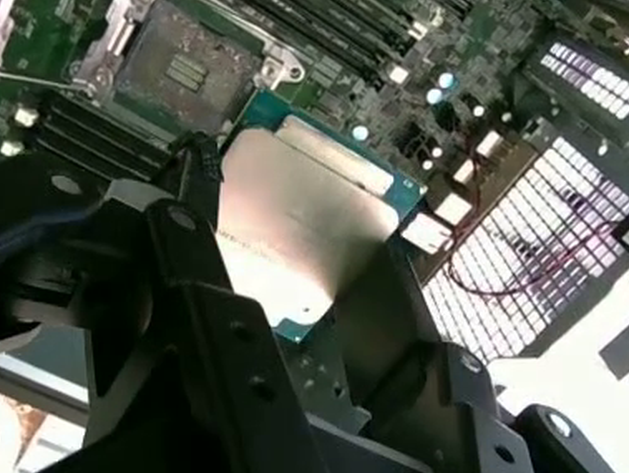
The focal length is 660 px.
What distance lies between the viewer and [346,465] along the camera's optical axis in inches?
3.39

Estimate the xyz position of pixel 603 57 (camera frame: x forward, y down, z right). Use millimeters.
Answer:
(295, -75, 121)

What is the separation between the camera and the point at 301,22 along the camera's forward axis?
1.068ft

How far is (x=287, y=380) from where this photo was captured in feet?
0.279

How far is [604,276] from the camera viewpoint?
24.6 cm

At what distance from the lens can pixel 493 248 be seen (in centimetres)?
32.9

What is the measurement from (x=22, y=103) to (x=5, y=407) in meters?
0.232

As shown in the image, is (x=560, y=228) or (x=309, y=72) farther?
(x=309, y=72)

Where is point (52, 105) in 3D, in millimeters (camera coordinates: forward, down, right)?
(329, -68, -135)

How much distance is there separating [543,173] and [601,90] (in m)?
0.051

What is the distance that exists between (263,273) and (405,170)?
0.731 ft

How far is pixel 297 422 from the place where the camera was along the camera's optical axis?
3.10 inches

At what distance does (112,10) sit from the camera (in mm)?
302

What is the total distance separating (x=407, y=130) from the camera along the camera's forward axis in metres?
0.360

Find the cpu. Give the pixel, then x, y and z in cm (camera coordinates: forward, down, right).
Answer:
(296, 234), at (15.8, 0.0, -0.5)

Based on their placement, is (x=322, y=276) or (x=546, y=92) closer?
(x=322, y=276)

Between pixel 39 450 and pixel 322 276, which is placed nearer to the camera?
pixel 322 276
